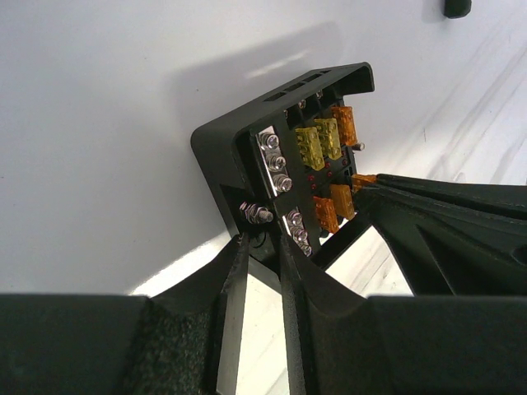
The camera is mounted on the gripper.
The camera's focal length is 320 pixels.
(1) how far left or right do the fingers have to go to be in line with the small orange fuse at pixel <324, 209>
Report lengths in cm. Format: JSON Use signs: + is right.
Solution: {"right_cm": 3.6}
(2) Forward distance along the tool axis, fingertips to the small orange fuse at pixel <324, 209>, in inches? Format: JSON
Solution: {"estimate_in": 0.6}
